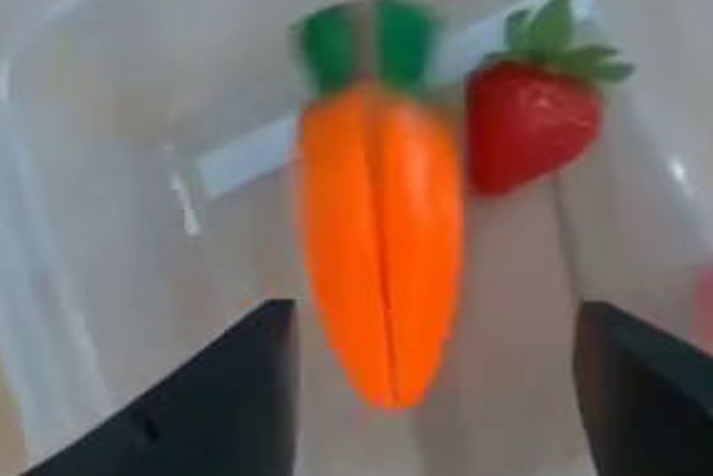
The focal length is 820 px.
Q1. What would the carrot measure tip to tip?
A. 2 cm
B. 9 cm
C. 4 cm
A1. B

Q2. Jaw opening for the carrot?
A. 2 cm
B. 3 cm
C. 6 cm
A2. B

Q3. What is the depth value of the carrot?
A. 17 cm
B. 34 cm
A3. A

